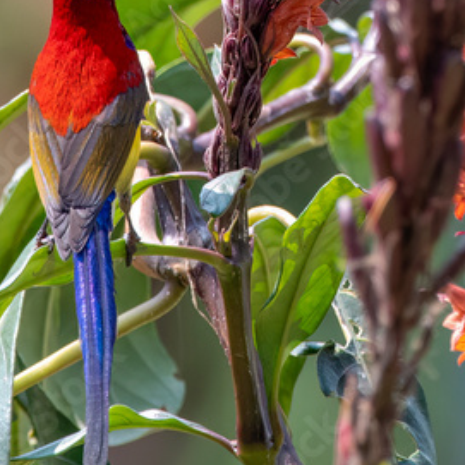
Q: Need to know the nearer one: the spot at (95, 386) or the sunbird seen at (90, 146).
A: The spot at (95, 386) is closer to the camera.
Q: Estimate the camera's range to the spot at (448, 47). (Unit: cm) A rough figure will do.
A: The spot at (448, 47) sits about 22cm away.
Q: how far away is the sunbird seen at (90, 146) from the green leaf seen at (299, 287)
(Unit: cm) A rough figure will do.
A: 7cm or so.
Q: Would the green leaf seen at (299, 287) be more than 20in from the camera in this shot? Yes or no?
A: no
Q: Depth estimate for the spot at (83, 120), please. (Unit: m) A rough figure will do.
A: About 0.40m.
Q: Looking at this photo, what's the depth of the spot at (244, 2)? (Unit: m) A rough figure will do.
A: Maybe 0.32m.
